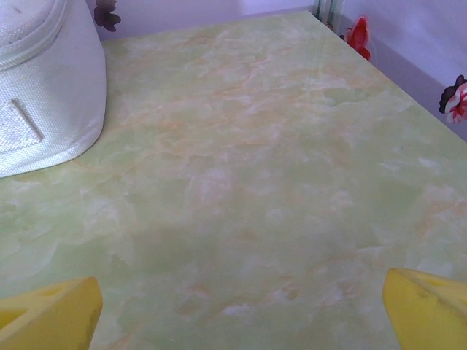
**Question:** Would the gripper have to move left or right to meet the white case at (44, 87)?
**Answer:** left

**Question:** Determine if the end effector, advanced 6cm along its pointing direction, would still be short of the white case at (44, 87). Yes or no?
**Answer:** yes

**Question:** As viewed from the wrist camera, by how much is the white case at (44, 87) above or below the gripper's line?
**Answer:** 4.8cm up

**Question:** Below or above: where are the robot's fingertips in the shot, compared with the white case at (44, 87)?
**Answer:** below

